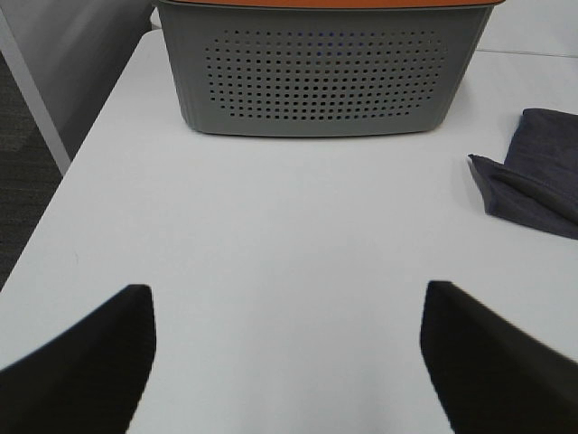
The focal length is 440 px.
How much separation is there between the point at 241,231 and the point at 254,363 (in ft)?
0.443

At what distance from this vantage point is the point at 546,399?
69 mm

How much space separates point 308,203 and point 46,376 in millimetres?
411

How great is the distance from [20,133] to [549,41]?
160.4 centimetres

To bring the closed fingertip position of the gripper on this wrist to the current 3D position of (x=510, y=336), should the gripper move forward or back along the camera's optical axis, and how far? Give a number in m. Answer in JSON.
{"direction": "back", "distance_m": 0.032}

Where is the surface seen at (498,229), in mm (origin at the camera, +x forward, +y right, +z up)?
(466, 219, -33)

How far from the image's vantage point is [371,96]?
1.640 feet

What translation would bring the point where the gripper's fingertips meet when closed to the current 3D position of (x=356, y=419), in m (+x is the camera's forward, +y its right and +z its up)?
(0.217, 0.052, -0.135)

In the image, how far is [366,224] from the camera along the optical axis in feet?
1.521

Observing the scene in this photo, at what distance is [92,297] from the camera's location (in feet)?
1.307

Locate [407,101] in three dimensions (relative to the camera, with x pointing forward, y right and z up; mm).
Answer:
(513, 138, 110)

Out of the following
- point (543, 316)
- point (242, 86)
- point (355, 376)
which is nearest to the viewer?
point (355, 376)

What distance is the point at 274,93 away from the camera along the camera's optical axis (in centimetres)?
48.9

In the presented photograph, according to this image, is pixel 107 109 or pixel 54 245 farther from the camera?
pixel 107 109

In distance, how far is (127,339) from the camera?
101 millimetres

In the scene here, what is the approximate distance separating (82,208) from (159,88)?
21.8cm

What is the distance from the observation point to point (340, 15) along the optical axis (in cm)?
42.0

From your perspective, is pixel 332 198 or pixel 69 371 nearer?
pixel 69 371

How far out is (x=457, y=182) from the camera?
509 mm

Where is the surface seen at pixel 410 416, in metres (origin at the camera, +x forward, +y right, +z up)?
(0.341, 0.093, -0.166)

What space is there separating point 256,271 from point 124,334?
325mm

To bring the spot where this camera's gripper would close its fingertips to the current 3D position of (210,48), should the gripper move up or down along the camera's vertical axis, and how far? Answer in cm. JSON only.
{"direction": "up", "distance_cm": 18.0}

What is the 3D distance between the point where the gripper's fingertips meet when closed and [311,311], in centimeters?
28.4

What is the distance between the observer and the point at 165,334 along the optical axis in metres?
0.378

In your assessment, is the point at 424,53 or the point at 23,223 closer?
the point at 424,53

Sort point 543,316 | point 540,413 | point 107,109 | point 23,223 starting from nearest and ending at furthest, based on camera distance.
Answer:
point 540,413 < point 543,316 < point 107,109 < point 23,223
